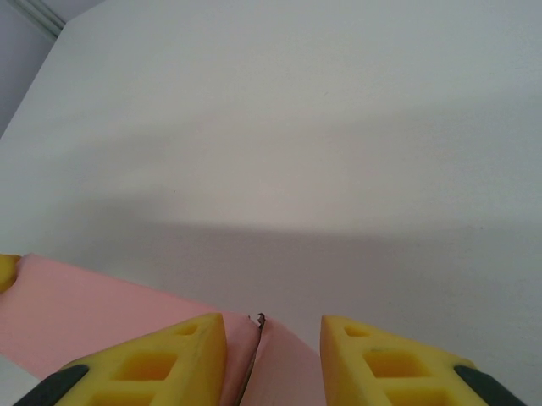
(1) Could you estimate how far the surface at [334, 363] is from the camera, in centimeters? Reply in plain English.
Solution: The surface at [334, 363] has a depth from the camera of 7.8 centimeters.
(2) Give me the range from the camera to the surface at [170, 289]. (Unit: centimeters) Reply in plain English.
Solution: The z-distance from the camera to the surface at [170, 289] is 24.1 centimeters.
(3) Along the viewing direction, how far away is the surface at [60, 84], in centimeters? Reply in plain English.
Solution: The surface at [60, 84] is at a depth of 53.5 centimeters.
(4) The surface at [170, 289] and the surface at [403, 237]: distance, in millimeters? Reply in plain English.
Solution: Straight-line distance, the surface at [170, 289] to the surface at [403, 237]: 164 millimeters.
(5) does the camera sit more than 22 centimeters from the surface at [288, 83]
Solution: yes
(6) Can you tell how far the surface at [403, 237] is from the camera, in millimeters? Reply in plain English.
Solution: The depth of the surface at [403, 237] is 179 millimeters.
